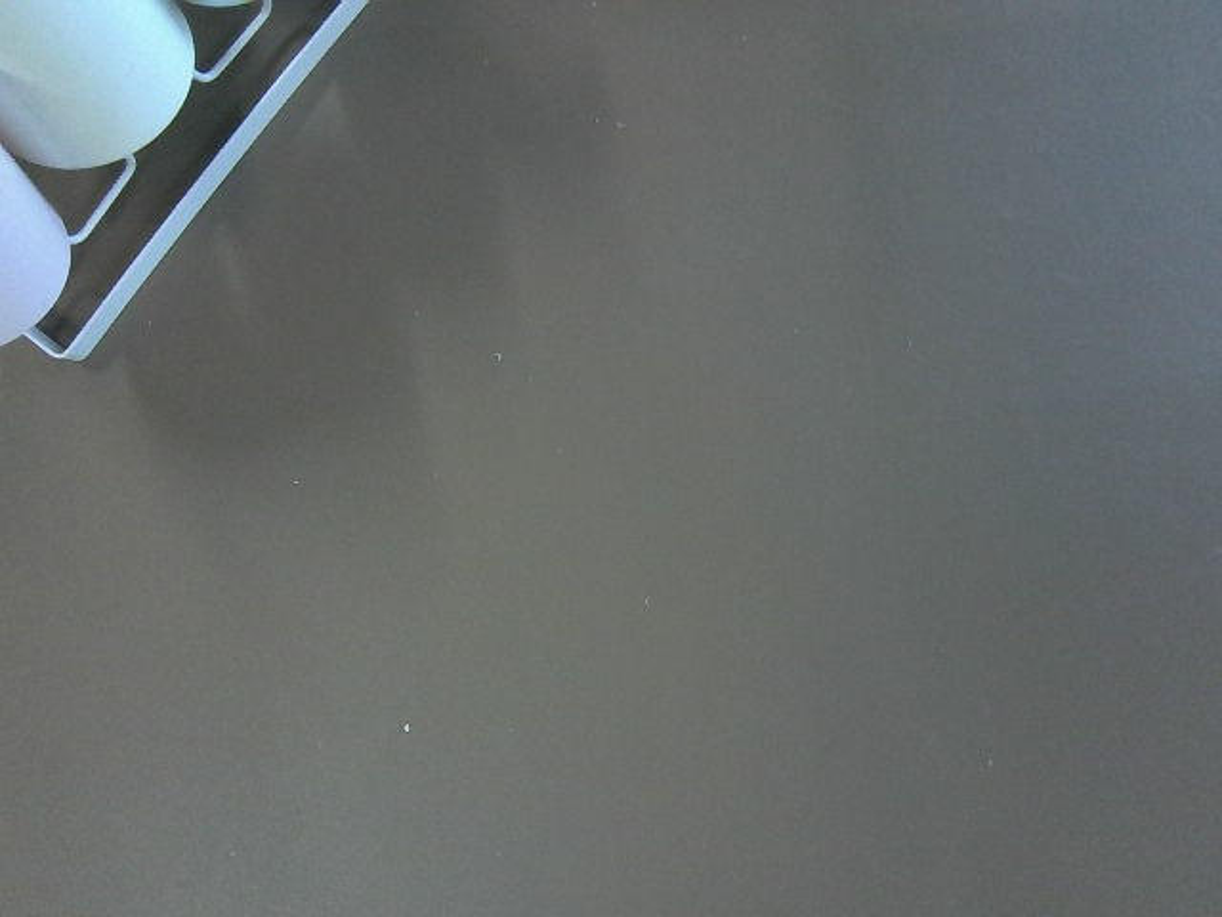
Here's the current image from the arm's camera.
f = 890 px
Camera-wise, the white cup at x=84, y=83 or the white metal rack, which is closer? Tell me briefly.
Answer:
The white cup, it seems.
